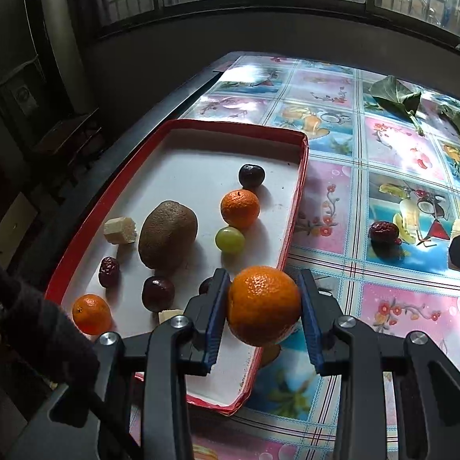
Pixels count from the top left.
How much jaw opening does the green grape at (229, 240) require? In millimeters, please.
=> Probably around 25 mm.
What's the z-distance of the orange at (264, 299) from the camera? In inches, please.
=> Approximately 3.7 in.
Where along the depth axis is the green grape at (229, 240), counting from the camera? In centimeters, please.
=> Looks like 20.0 cm.
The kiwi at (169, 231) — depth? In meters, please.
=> It's 0.184 m away.
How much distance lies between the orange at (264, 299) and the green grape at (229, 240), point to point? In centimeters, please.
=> Looks like 11.2 cm.
